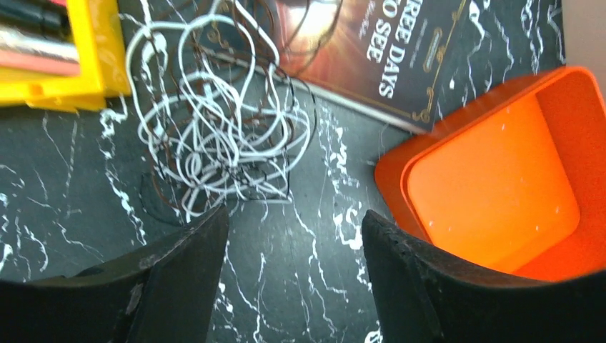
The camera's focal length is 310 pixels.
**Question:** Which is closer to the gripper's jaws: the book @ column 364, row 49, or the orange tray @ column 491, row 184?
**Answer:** The book.

